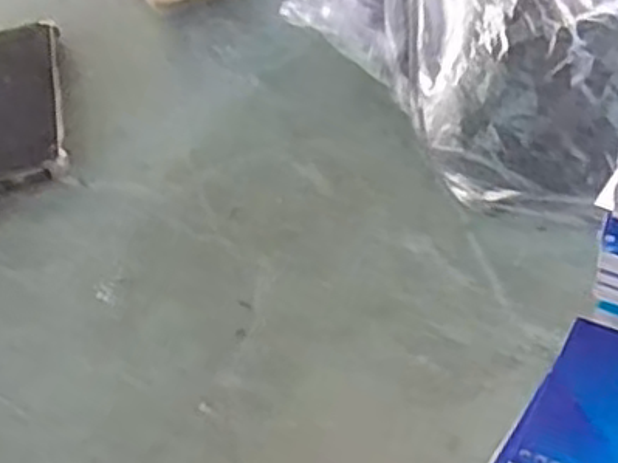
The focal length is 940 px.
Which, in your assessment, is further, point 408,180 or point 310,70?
point 310,70

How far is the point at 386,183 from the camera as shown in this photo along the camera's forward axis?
58.9 centimetres

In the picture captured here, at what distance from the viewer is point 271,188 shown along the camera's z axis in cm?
60.9

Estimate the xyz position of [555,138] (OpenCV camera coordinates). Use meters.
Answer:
(0.138, -0.052, 0.519)

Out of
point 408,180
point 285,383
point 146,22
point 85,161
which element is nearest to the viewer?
point 285,383

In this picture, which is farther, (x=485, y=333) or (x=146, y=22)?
(x=146, y=22)

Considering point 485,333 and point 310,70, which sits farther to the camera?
point 310,70

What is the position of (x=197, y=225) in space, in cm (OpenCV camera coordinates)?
(-6.9, -0.4, 59.3)

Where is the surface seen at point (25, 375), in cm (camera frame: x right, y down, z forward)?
(-15.7, 8.1, 53.2)

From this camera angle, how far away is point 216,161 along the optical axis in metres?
0.634

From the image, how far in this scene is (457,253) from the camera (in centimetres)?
53.9

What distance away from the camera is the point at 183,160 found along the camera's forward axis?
0.640 m

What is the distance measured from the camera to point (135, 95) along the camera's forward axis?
27.52 inches

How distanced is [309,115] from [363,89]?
1.69 inches

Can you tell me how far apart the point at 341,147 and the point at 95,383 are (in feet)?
0.724

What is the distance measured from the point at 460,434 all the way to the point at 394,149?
8.44 inches

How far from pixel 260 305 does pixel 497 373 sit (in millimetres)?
142

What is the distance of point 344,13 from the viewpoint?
26.94 inches

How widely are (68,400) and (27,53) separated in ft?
1.053

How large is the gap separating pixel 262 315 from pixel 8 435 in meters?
0.149

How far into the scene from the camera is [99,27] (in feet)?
2.505

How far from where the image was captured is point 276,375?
50.0cm

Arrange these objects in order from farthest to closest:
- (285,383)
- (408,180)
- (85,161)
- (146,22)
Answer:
(146,22), (85,161), (408,180), (285,383)
